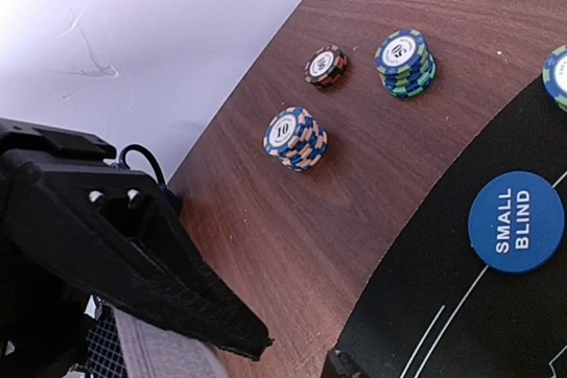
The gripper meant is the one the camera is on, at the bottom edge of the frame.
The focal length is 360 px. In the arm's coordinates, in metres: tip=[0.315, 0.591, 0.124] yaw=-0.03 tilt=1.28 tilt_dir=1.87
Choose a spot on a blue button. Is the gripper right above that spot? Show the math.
Blue button: at (517, 213)
Where the gripper would land: (243, 371)
Error right in the image: about 0.083 m
Error up in the image: about 0.052 m
Image right, in the arm's axes = (cos(yaw), sin(yaw)) = (cos(-0.03), sin(-0.03)) = (1.000, -0.030)
Image up, in the arm's axes = (-sin(yaw), cos(yaw)) = (0.030, 1.000)
Move = error right * image right + error up * image up = 0.083 * (1.000, -0.030) + 0.052 * (0.030, 1.000) = (0.085, 0.050) m
New position = tip + move = (0.315, 0.591) + (0.085, 0.050) = (0.400, 0.641) m
Length of the move = sqrt(0.085^2 + 0.050^2) = 0.099 m
Lined up (within 0.02 m)? 0.099 >= 0.02, so no
